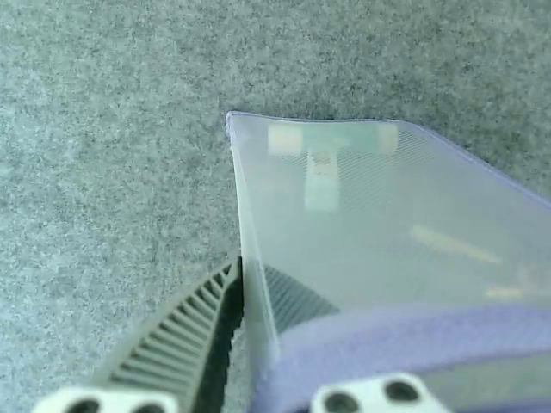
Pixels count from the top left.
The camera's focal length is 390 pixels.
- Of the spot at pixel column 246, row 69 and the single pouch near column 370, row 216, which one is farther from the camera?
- the spot at pixel column 246, row 69
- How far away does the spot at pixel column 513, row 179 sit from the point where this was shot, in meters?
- around 0.269 m
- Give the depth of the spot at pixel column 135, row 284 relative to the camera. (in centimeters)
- around 26.7 cm
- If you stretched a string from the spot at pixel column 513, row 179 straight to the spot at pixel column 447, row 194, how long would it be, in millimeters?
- around 76 mm
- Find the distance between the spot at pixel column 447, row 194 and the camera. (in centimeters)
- around 22.8 cm
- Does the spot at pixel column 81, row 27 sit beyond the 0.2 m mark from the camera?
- yes
